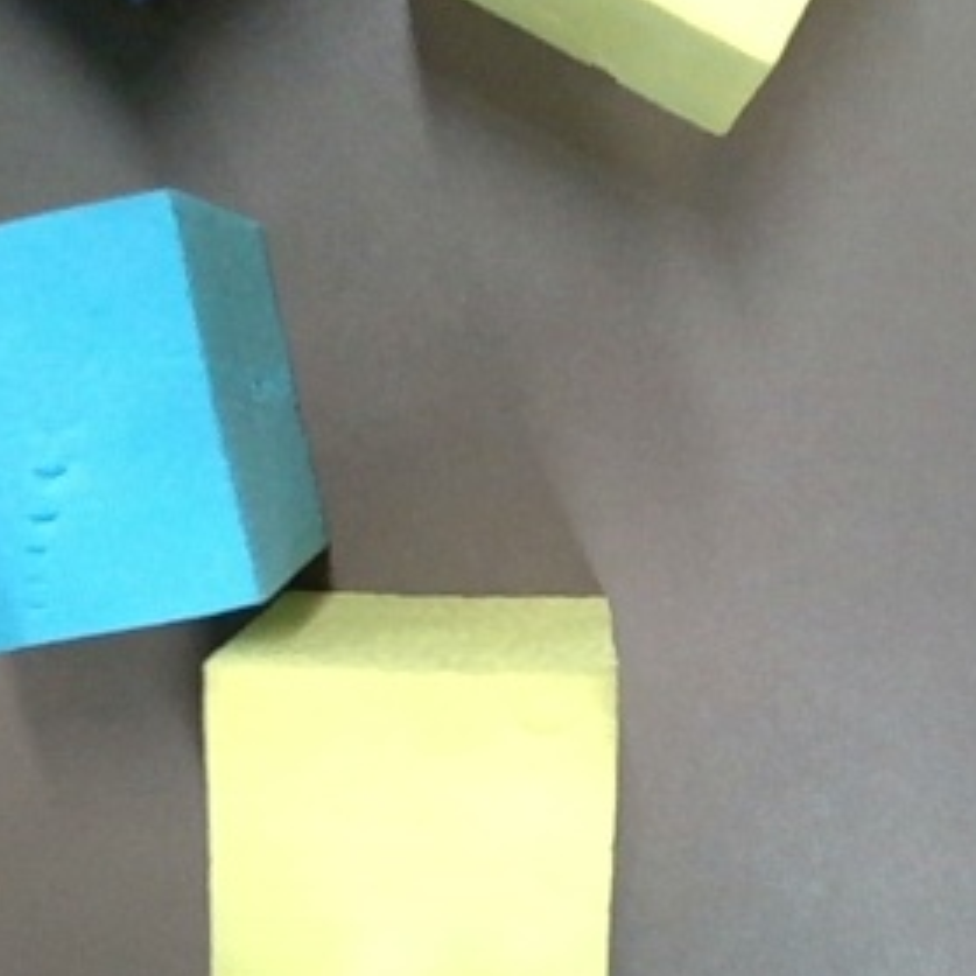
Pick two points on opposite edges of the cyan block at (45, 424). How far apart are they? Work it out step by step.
Physical span ≈ 5.8 cm
Opposite edges: (4, 224), (90, 635)
Apparent span = √((90 - 4)² + (635 - 224)²) = 420 px
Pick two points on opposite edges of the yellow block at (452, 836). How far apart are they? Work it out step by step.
Physical span ≈ 5.9 cm
Opposite edges: (208, 836), (613, 836)
Apparent span = 613 - 208 = 405 px
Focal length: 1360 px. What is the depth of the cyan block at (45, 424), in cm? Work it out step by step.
Depth = focal length · physical span / apparent span = 1360 · 5.8 / 420 = 18.8 cm
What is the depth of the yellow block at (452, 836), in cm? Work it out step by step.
Depth = focal length · physical span / apparent span = 1360 · 5.9 / 405 = 19.8 cm
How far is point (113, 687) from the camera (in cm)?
25.6
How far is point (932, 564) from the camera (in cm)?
24.4
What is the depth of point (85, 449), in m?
0.188
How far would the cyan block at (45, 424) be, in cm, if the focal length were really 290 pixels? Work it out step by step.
Depth = focal length · physical span / apparent span = 290 · 5.8 / 420 = 4.0 cm
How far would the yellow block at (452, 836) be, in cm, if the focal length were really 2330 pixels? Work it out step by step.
Depth = focal length · physical span / apparent span = 2330 · 5.9 / 405 = 33.9 cm
